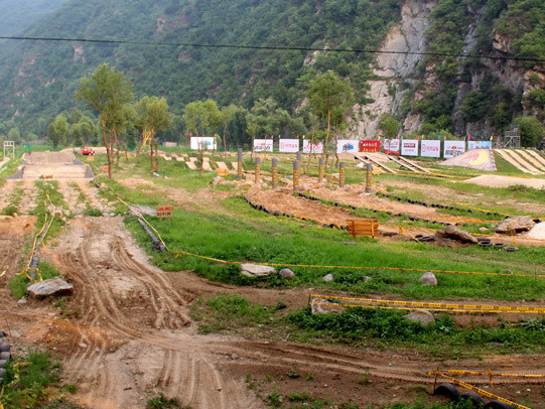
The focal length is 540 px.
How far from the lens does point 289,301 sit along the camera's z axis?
1268cm

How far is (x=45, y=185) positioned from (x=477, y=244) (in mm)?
30829

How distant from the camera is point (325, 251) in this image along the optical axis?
16818mm

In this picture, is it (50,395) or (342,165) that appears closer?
(50,395)

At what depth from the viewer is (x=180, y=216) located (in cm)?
2460

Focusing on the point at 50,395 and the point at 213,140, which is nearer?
the point at 50,395

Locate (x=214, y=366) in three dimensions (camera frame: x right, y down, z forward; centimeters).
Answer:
(-101, 281, 958)

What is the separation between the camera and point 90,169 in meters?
50.6

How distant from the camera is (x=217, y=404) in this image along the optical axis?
8.27 m

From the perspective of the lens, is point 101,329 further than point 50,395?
Yes

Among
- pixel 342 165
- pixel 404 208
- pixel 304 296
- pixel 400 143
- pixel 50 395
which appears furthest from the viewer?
pixel 400 143

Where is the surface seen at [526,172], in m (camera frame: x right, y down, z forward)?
(22.38, -2.80, 46.65)

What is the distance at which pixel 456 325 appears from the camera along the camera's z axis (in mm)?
10703

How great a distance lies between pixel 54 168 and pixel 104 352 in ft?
153

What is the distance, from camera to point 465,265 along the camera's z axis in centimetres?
1507

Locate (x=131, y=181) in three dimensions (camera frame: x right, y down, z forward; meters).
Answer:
(-10.68, -1.74, 41.40)

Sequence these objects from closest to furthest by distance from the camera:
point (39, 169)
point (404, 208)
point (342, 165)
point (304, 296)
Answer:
point (304, 296), point (404, 208), point (342, 165), point (39, 169)

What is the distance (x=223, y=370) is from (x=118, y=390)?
1725 mm

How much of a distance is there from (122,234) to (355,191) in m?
16.8

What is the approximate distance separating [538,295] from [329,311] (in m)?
5.00

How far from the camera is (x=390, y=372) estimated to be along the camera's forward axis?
29.6ft

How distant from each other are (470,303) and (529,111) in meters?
71.1

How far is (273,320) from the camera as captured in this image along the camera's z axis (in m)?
11.5
